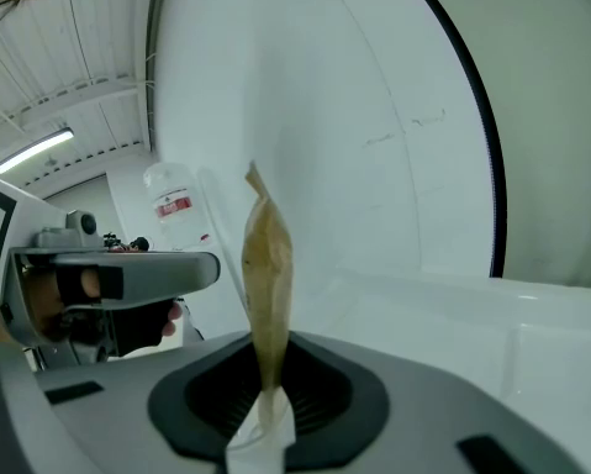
Input: Taking depth into account, what's the distance between the spot at <302, 82> and the spot at <228, 122>? Measure in centimeters. Just the number.
Output: 33.5
Input: What's the range from the camera to the spot at <343, 293>? Measure in centimeters. Just the number.
Output: 36.9
Input: From the camera's point of view, is the spot at <130, 143> more than 140 centimetres away?
Output: yes
Input: Which has the larger distance to the camera, the spot at <302, 82> or the spot at <231, 278>?
Output: spot at <231, 278>
Input: the depth at the spot at <346, 178>? Measure in centimeters. Just the number.
Output: 28.8
Input: How far is the spot at <228, 122> from where the picture was taken? Measure in centimeters. Just the number.
Output: 50.8
Input: What's the distance to the spot at <412, 331> from the camera position? Measure in centimeters. Just the number.
Output: 25.7
